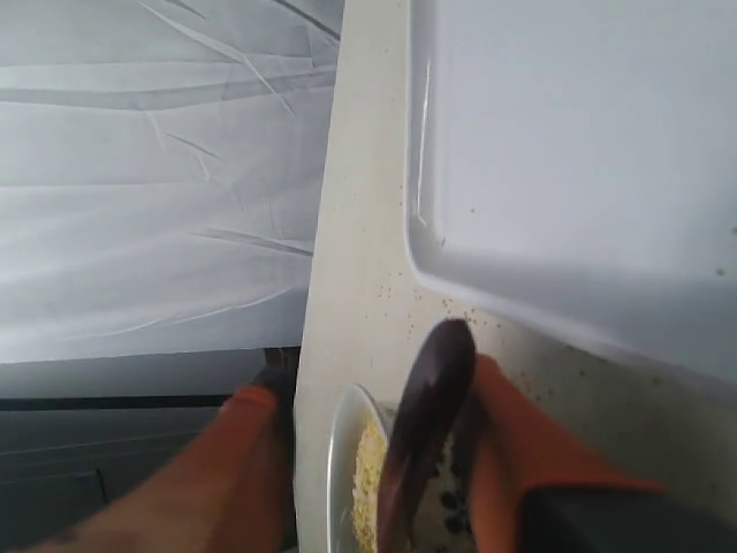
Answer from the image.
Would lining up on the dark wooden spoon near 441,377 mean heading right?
yep
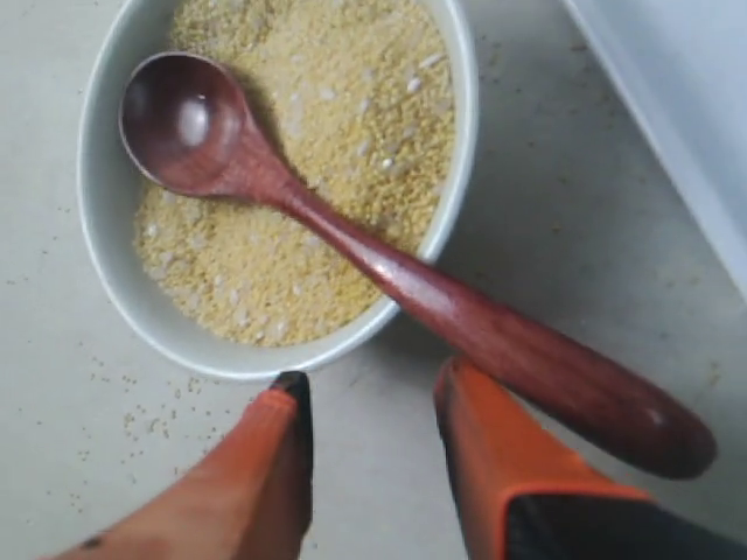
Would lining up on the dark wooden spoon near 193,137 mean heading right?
nope
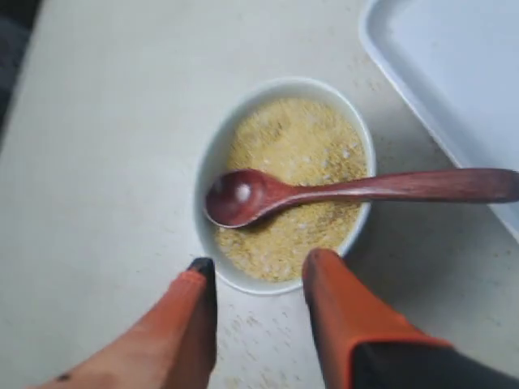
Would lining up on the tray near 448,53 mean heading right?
yep
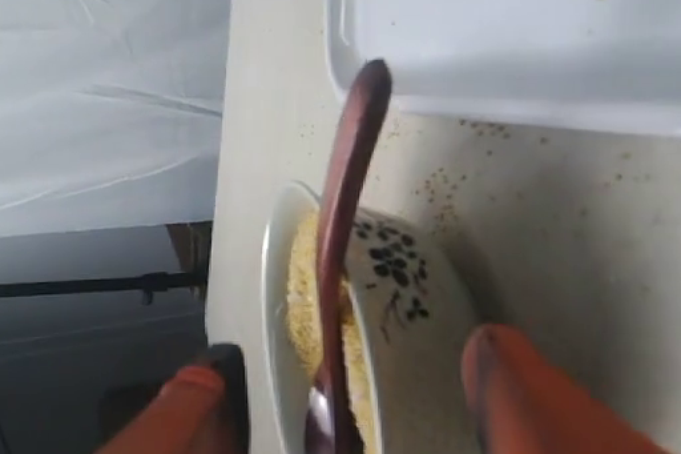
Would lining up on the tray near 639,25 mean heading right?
yep
